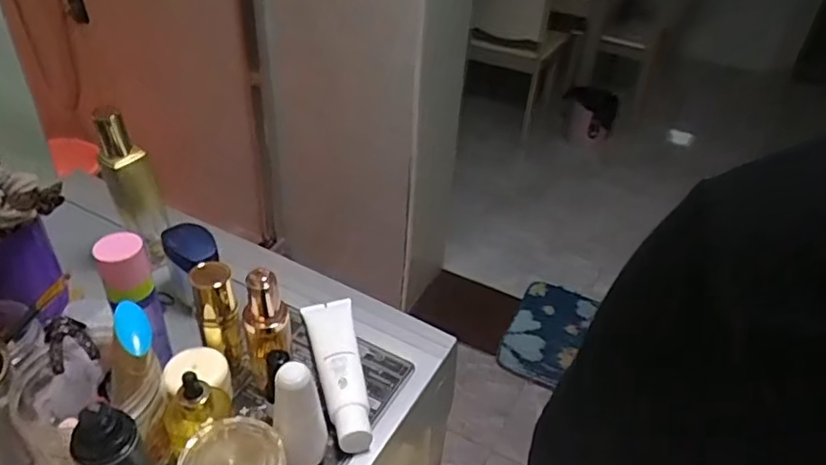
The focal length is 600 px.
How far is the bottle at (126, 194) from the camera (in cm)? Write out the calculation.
Edges: (105, 106), (157, 264)
Real size ≈ 17.4 cm
Apparent size = √((157 - 105)² + (264 - 106)²) = 166 px
Depth = focal length × real size / apparent size = 600 × 17.4 / 166 = 62.9 cm
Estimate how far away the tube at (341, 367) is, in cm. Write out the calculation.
Edges: (324, 303), (356, 454)
Real size ≈ 14.4 cm
Apparent size = √((356 - 324)² + (454 - 303)²) = 154 px
Depth = focal length × real size / apparent size = 600 × 14.4 / 154 = 56.1 cm
